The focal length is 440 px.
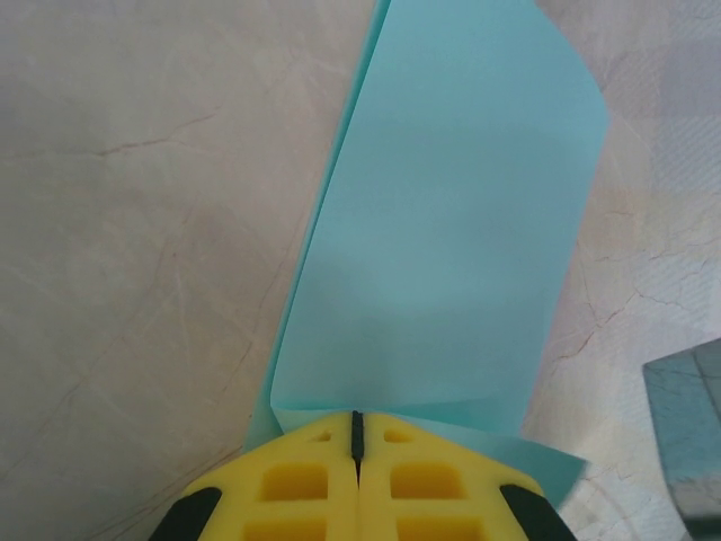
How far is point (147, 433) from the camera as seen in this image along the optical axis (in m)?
0.068

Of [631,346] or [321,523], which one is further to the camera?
[631,346]

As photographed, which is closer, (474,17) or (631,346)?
(474,17)

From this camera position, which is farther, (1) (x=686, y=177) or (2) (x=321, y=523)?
(1) (x=686, y=177)

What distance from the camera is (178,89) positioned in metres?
0.063

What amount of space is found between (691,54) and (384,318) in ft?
0.608

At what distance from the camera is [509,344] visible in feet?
0.418

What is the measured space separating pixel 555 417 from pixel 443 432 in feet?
0.216

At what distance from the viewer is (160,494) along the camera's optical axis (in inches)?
2.80

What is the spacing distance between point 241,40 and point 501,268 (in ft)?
0.276

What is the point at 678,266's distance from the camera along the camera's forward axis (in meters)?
0.217

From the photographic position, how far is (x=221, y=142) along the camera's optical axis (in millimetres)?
68

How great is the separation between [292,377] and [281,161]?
39 millimetres

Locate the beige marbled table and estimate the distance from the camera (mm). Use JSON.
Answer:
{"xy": [136, 225], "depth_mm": 62}

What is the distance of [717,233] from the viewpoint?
9.88 inches

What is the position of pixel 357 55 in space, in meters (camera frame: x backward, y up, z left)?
(-0.080, 0.039, -0.001)

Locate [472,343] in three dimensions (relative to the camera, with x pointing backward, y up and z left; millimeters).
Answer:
(-116, -19, -31)

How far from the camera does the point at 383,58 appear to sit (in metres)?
0.084
